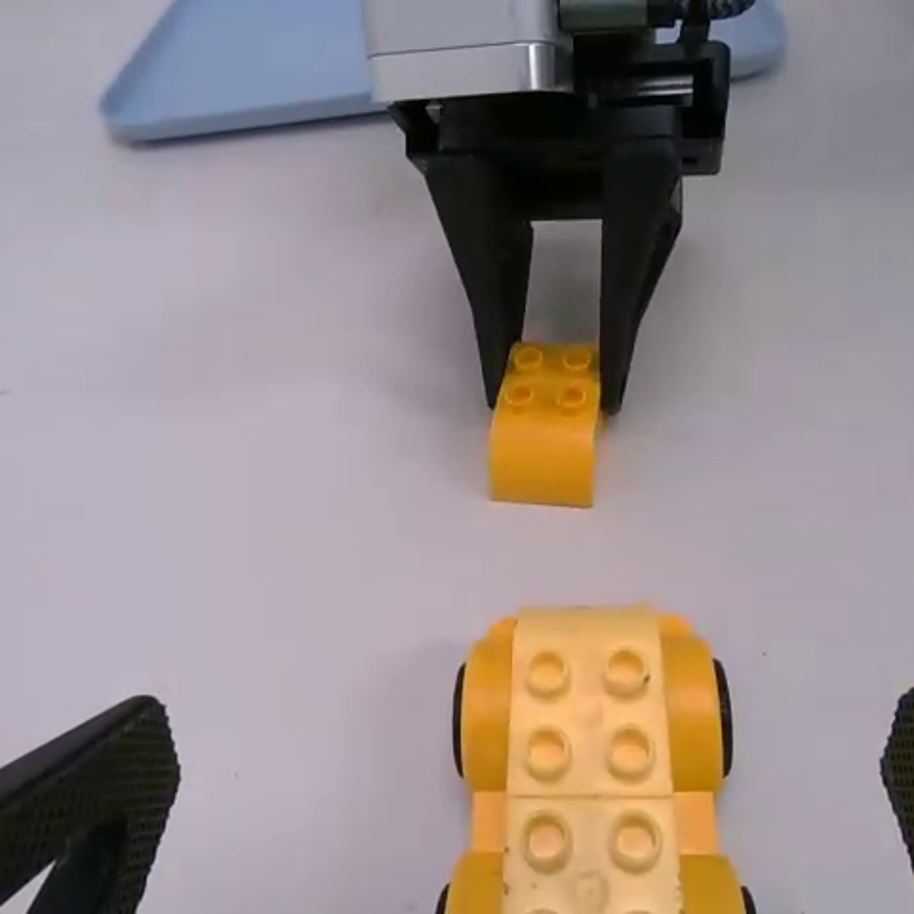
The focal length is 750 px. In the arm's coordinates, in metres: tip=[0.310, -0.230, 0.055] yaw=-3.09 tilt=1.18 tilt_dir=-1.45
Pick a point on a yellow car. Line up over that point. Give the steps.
Yellow car: at (589, 734)
Spot straight below the gripper: (576, 841)
Gap right in the image: about 0.004 m
Gap up in the image: about 0.020 m
Image right, in the arm's axes = (cos(yaw), sin(yaw)) = (cos(-3.09), sin(-3.09)) = (-0.999, -0.052)
Image up, in the arm's axes = (-sin(yaw), cos(yaw)) = (0.052, -0.999)
Move = gap right * image right + gap up * image up = 0.004 * (-0.999, -0.052) + 0.020 * (0.052, -0.999) = (-0.003, -0.020) m
New position = tip + move = (0.310, -0.230) + (-0.003, -0.020) = (0.307, -0.250) m
Distance to move = sqrt((-0.003)^2 + (-0.020)^2) = 0.02022 m
Lined up already (within 0.02 m)? 0.02022 >= 0.02, so no
